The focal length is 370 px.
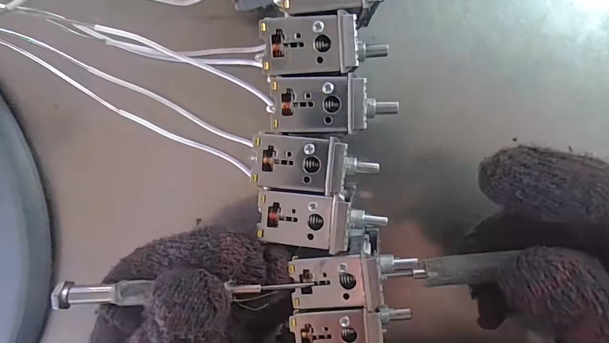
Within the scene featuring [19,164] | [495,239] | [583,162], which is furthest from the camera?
[19,164]

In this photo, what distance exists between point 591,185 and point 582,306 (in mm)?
39

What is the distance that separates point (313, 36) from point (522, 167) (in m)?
0.092

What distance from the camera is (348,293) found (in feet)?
0.496

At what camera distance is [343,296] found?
0.152 metres

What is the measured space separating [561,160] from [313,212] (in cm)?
9.1

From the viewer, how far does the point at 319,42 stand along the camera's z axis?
0.148m

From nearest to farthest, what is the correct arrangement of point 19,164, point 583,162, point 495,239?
point 583,162 < point 495,239 < point 19,164

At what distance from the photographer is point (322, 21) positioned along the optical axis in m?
0.146

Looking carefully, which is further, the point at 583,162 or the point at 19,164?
the point at 19,164

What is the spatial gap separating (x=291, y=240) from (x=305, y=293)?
2.4cm

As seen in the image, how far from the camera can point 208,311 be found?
0.134 m

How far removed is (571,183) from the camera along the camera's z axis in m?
0.118

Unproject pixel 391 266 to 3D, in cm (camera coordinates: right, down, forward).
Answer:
(3.8, 4.1, 16.0)

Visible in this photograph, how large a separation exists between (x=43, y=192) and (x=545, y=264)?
0.258 meters

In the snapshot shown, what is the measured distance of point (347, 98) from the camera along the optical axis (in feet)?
0.484

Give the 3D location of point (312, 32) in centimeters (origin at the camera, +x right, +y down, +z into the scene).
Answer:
(0.3, -5.5, 14.7)

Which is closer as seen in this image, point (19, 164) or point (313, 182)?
point (313, 182)

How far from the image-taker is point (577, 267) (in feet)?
0.374

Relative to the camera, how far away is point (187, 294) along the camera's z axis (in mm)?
132

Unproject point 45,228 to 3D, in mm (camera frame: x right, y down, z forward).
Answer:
(-154, 34, 226)

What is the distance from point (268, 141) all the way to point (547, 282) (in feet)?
0.363

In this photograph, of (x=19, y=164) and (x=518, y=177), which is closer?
(x=518, y=177)
